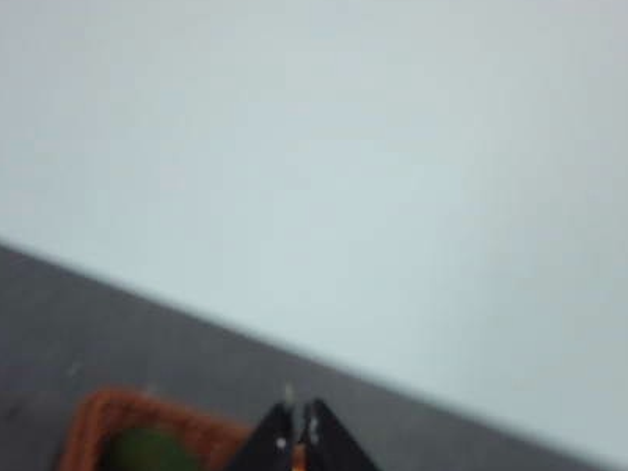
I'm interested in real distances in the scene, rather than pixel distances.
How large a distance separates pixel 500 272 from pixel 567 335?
0.426 feet

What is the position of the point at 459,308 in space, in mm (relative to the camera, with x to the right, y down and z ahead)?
(171, 86, 840)

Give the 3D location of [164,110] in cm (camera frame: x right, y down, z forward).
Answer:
(-14.9, -12.4, 71.0)

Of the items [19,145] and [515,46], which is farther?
[515,46]

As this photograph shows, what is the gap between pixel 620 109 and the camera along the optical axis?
790 mm

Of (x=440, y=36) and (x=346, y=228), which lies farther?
(x=346, y=228)

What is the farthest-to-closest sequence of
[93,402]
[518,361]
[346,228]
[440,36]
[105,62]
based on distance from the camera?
[518,361] → [346,228] → [440,36] → [105,62] → [93,402]

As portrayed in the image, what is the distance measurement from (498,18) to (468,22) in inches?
1.25

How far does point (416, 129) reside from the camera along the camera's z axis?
29.92 inches

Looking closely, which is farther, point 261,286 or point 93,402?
point 261,286

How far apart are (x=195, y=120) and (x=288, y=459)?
2.115 ft

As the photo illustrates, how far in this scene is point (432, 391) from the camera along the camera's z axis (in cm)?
87.5

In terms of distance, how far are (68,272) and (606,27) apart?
2.023 ft

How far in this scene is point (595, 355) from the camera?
0.89m

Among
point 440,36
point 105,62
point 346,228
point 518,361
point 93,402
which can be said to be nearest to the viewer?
point 93,402

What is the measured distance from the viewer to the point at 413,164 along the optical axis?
771 mm

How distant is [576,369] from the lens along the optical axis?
89.6 centimetres

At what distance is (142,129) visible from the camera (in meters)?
0.71

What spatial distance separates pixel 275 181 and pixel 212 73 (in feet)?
0.42

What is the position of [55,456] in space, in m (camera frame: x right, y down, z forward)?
(-0.170, 0.145, 0.467)

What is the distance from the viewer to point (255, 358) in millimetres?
753

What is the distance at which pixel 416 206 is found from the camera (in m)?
0.79

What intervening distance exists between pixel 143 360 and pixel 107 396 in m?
0.20
